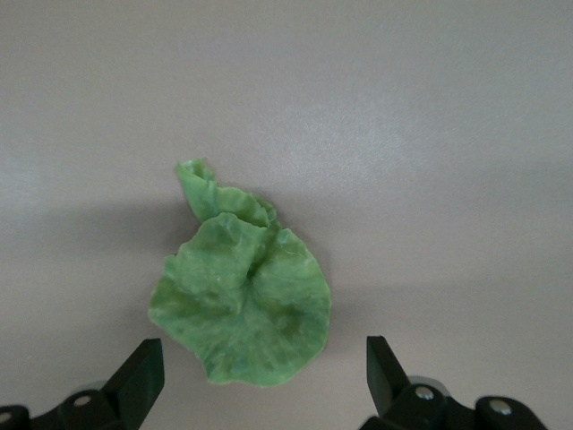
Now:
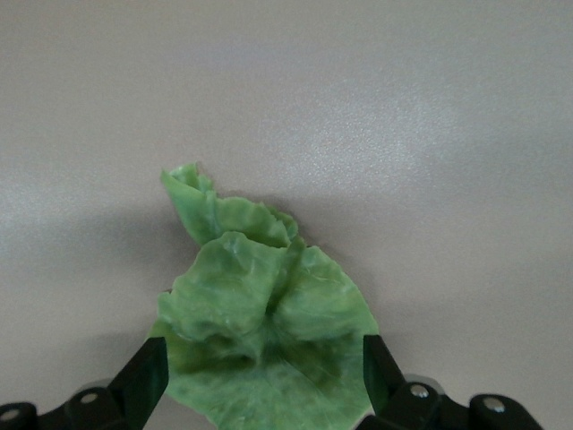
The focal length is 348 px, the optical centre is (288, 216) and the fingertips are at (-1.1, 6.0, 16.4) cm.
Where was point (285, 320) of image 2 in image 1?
[261, 282]
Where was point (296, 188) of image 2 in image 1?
[277, 184]
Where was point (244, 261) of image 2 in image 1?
[234, 235]
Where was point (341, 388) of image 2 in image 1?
[299, 335]
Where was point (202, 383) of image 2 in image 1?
[195, 325]
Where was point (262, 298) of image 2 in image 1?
[246, 263]
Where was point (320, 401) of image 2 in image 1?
[283, 343]
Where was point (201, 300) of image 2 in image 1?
[199, 262]
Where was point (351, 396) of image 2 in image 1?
[306, 341]
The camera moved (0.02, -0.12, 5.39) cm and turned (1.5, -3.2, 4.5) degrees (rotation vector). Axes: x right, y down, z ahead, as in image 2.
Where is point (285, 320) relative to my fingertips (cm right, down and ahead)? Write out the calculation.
Match in image 1: (261, 282)
Lens distortion: small
Without the rotation = (261, 282) rotated by (-1.5, 3.2, -4.5) degrees = (286, 292)
Disparity in y = 292 - 320 = -28 px
Pixels from centre = 292 - 216 = 76 px
Depth = (focal length · move down - pixels from centre · move ahead) / disparity = (348 · (-0.12) - 76 · 5.39) / (-28) = (-41.76 - 409.64) / (-28) = -451.4 / (-28) = 16.1 cm
Right of the camera = (x - centre x) · depth / focal length = (285 - 288) · 16.1 / 348 = -0.1 cm
Down from the camera = (y - centre y) · depth / focal length = (320 - 216) · 16.1 / 348 = 4.8 cm
Offset = (right, down, depth) - fingertips = (-0.1, 4.8, 16.1) - (-1.1, 6.0, 16.4) = (1.0, -1.2, -0.3) cm
Between the fingers? maybe
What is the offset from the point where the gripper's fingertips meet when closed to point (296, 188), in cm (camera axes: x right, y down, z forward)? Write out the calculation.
Match in image 1: (277, 184)
Lens distortion: small
Without the rotation = (277, 184) rotated by (-1.5, 3.2, -4.5) degrees = (294, 193)
Disparity in y = 193 - 188 = 5 px, too small to triangulate
Depth ≈ 16.5 cm
Right of the camera = (x - centre x) · depth / focal length = (296 - 288) · 16.5 / 348 = 0.4 cm
Down from the camera = (y - centre y) · depth / focal length = (188 - 216) · 16.5 / 348 = -1.3 cm
Offset = (right, down, depth) - fingertips = (0.4, -1.3, 16.5) - (-1.1, 6.0, 16.4) = (1.5, -7.3, 0.1) cm
Between the fingers? no
